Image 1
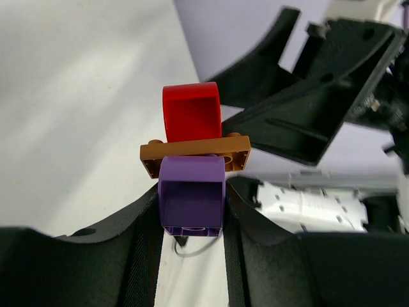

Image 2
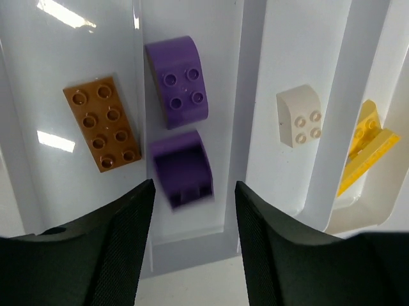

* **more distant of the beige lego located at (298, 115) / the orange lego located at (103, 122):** the beige lego
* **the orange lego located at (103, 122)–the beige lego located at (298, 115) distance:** 15.6 cm
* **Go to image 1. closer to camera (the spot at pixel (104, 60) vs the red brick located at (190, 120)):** the red brick located at (190, 120)
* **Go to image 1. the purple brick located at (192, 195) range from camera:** 11.5 cm
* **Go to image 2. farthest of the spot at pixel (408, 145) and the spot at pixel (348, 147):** the spot at pixel (408, 145)
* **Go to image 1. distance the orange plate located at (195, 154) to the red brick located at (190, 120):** 1.9 cm
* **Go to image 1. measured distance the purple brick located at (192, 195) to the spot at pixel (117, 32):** 33.4 cm
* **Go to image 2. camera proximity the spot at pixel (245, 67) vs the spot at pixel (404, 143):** the spot at pixel (245, 67)
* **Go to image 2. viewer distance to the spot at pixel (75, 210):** 19.8 cm
